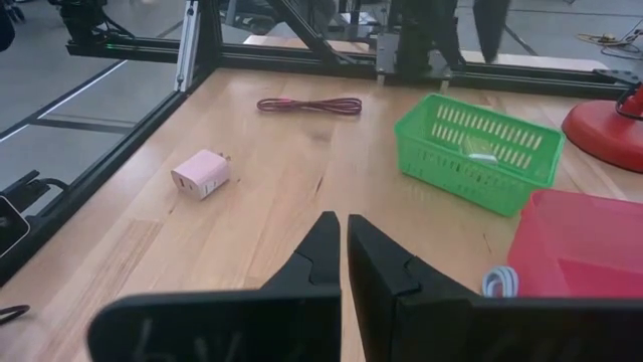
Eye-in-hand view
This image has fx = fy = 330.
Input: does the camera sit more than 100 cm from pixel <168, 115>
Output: no
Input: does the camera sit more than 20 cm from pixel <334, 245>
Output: no
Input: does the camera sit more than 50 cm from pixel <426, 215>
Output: no
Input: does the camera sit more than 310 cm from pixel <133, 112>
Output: no
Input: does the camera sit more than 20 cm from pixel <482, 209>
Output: yes
